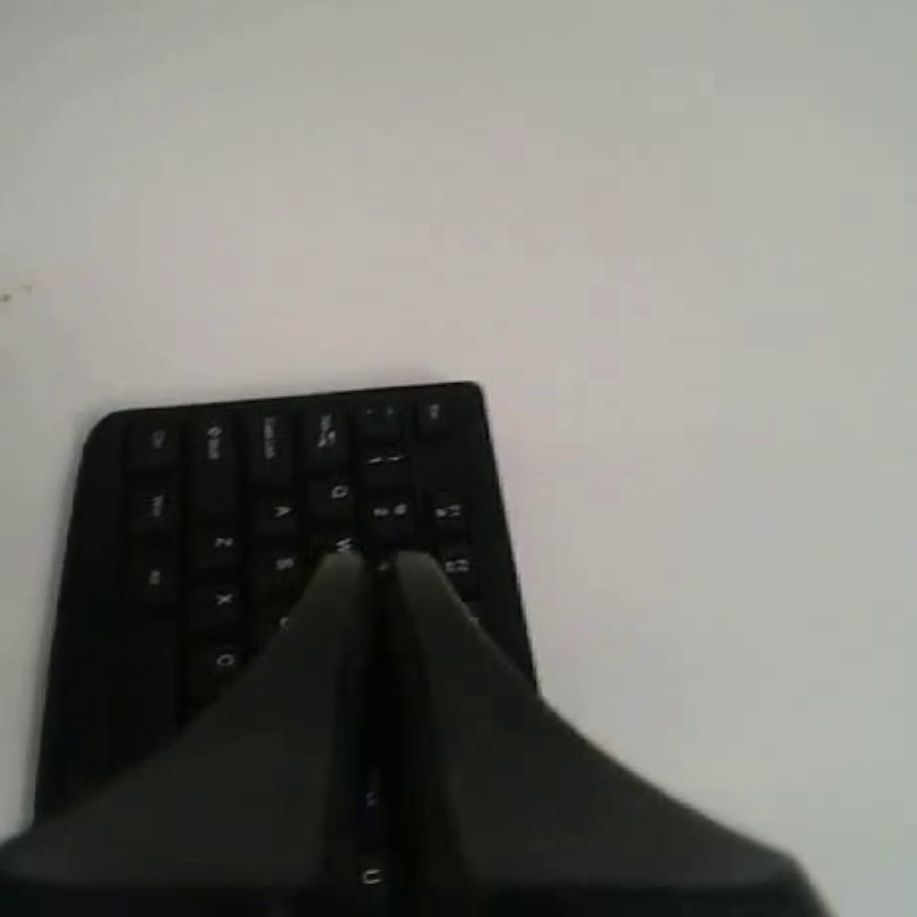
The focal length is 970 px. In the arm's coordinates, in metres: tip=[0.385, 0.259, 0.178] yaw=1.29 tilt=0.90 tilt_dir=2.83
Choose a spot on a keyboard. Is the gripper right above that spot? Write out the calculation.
Keyboard: at (211, 507)
Going straight down, the gripper lands at: (328, 859)
Offset right in the picture ≈ -0.040 m
Offset up in the picture ≈ 0.101 m
Picture right, in the arm's axes = (cos(yaw), sin(yaw)) = (cos(1.29), sin(1.29)) = (0.277, 0.961)
Picture up, in the arm's axes = (-sin(yaw), cos(yaw)) = (-0.961, 0.277)
Move = offset right · picture right + offset up · picture up = -0.040 · (0.277, 0.961) + 0.101 · (-0.961, 0.277) = (-0.108, -0.010) m
Target = tip + move = (0.385, 0.259) + (-0.108, -0.010) = (0.277, 0.249) m
Distance to move = √((-0.108)² + (-0.010)²) = 0.108 m
Lined up (within 0.02 m)? 0.108 ≥ 0.02, so no
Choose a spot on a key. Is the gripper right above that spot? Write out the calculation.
Key: at (269, 444)
Going straight down, the gripper lands at: (328, 859)
Offset right in the picture ≈ -0.023 m
Offset up in the picture ≈ 0.124 m
Picture right, in the arm's axes = (cos(yaw), sin(yaw)) = (cos(1.29), sin(1.29)) = (0.277, 0.961)
Picture up, in the arm's axes = (-sin(yaw), cos(yaw)) = (-0.961, 0.277)
Move = offset right · picture right + offset up · picture up = -0.023 · (0.277, 0.961) + 0.124 · (-0.961, 0.277) = (-0.126, 0.012) m
Target = tip + move = (0.385, 0.259) + (-0.126, 0.012) = (0.259, 0.271) m
Distance to move = √((-0.126)² + 0.012²) = 0.127 m
Lined up (within 0.02 m)? 0.127 ≥ 0.02, so no
